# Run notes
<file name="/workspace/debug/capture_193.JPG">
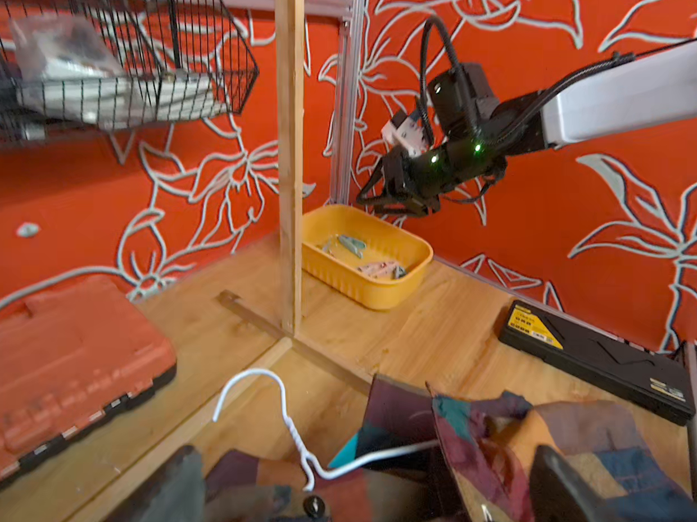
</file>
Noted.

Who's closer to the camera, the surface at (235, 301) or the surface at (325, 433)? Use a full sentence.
In this photo, of the surface at (235, 301) and the surface at (325, 433), the one closer to the camera is the surface at (325, 433).

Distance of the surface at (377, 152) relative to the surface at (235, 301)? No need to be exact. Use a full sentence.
Measured in 3D, the distance from the surface at (235, 301) to the surface at (377, 152) is 458 mm.

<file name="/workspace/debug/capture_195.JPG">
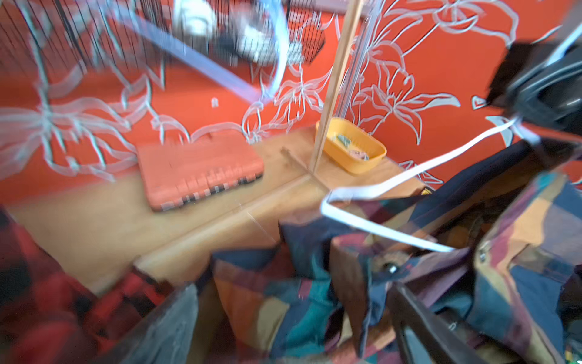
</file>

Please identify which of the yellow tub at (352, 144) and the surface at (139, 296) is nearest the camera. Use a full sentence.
Of the yellow tub at (352, 144) and the surface at (139, 296), the one in front from the camera's view is the surface at (139, 296).

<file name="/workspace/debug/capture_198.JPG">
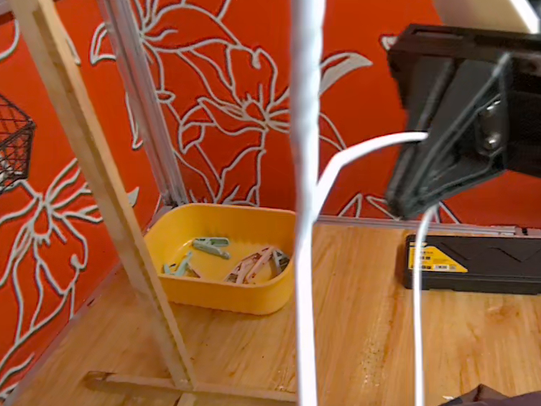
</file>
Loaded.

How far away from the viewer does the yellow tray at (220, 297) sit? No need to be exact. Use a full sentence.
The yellow tray at (220, 297) has a depth from the camera of 669 mm.

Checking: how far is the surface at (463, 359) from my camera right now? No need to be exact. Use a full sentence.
Along the camera's viewing axis, the surface at (463, 359) is 551 mm out.

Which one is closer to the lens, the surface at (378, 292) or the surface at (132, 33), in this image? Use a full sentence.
Weighing the surface at (378, 292) against the surface at (132, 33) for camera distance, the nearer is the surface at (378, 292).

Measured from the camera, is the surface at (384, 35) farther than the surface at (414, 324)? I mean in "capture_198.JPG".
Yep.

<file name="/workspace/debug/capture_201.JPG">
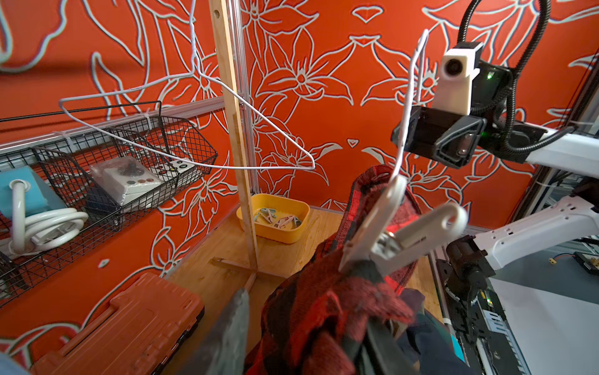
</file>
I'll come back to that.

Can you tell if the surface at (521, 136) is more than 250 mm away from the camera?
Yep.

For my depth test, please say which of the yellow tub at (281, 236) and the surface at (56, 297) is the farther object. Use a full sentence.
Measured from the camera, the farther of the yellow tub at (281, 236) and the surface at (56, 297) is the yellow tub at (281, 236).

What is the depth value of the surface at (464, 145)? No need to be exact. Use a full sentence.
From the lens, the surface at (464, 145) is about 293 mm away.

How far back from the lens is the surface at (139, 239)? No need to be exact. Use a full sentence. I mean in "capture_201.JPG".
In camera coordinates, the surface at (139, 239) has a depth of 532 mm.

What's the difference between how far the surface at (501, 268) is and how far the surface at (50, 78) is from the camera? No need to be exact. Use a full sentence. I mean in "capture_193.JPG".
The depth of the surface at (501, 268) exceeds that of the surface at (50, 78) by 438 mm.

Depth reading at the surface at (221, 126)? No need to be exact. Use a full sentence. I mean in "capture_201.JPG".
The z-distance from the camera to the surface at (221, 126) is 758 mm.

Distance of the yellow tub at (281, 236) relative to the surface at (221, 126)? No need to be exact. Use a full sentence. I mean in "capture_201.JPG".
Between the surface at (221, 126) and the yellow tub at (281, 236), the distance is 426 mm.

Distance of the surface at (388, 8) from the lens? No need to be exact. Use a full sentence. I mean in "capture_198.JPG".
Seen from the camera, the surface at (388, 8) lies at a depth of 687 mm.

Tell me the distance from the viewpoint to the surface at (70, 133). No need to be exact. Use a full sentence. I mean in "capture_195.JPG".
In camera coordinates, the surface at (70, 133) has a depth of 423 mm.

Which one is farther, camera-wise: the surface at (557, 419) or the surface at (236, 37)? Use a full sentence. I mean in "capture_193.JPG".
Between the surface at (557, 419) and the surface at (236, 37), the more distant from the lens is the surface at (236, 37).

